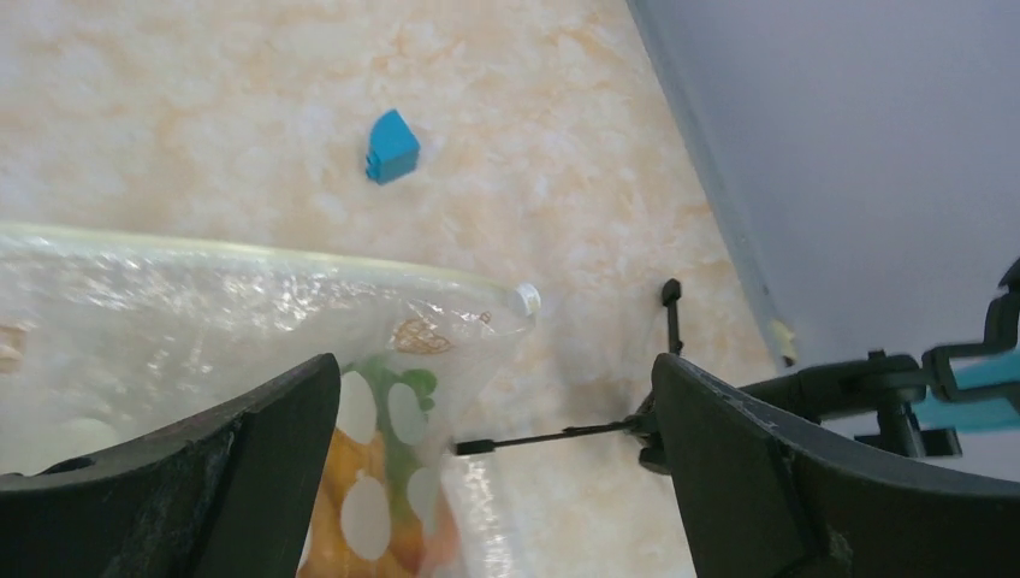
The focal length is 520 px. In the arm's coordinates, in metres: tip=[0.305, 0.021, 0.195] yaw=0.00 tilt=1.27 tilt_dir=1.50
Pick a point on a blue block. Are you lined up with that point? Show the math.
Blue block: pixel (391, 159)
Going straight down, the gripper lands at: (429, 438)
Gap right in the image ≈ -0.039 m
Gap up in the image ≈ 0.168 m
Image right, in the arm's axes = (cos(yaw), sin(yaw)) = (cos(0.00), sin(0.00)) = (1.000, 0.000)
Image up, in the arm's axes = (-sin(yaw), cos(yaw)) = (0.000, 1.000)
Move = gap right × image right + gap up × image up = -0.039 × (1.000, 0.000) + 0.168 × (0.000, 1.000) = (-0.039, 0.168) m
Goal = tip + move = (0.305, 0.021) + (-0.039, 0.168) = (0.266, 0.189) m
Length of the move = √((-0.039)² + 0.168²) = 0.172 m
Lined up (within 0.02 m)? 0.172 ≥ 0.02, so no
